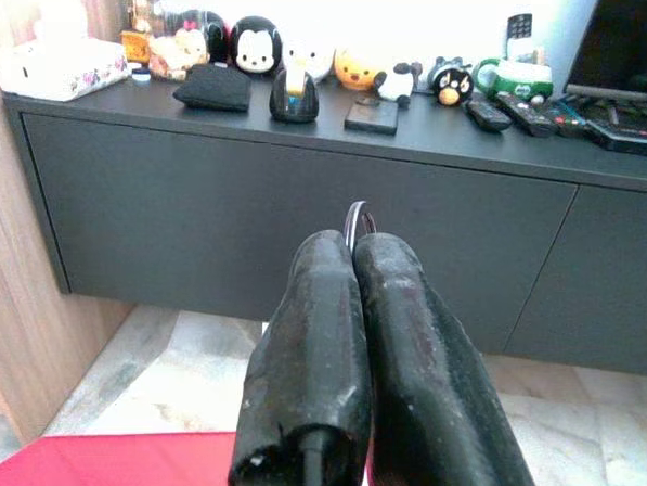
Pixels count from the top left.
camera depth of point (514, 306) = 70.8 cm
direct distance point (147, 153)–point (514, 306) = 60.9 cm
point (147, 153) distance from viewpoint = 62.3 cm
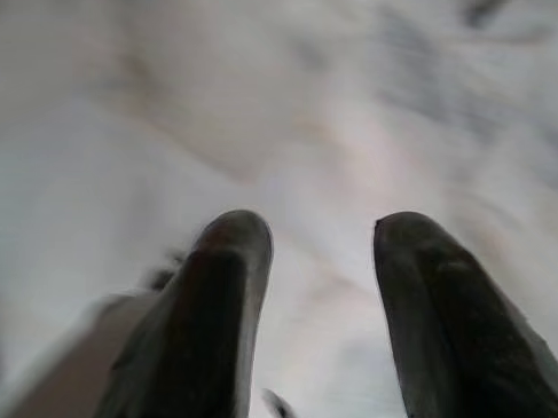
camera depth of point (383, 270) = 9.2 cm
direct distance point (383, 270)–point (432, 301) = 2.7 cm
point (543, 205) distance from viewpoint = 72.4 cm
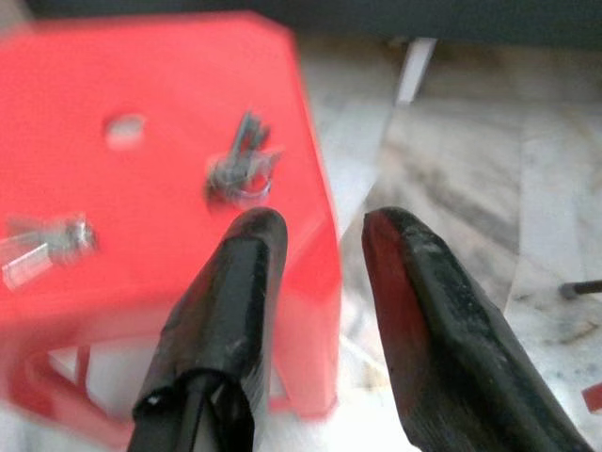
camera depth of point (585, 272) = 72.9 cm
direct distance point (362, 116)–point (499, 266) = 46.2 cm
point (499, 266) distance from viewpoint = 72.8 cm
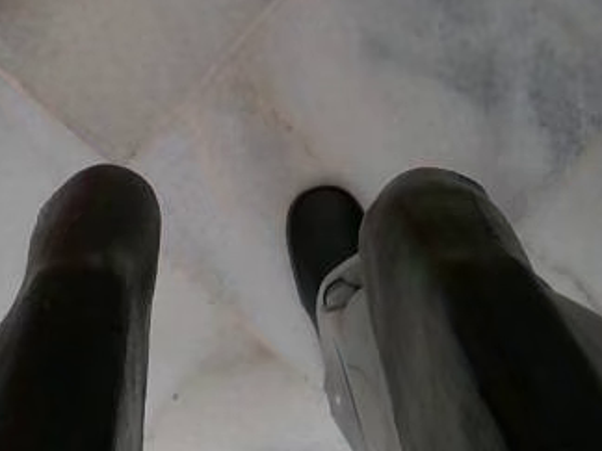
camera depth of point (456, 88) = 63.9 cm
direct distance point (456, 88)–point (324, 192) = 13.9 cm
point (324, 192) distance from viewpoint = 63.5 cm
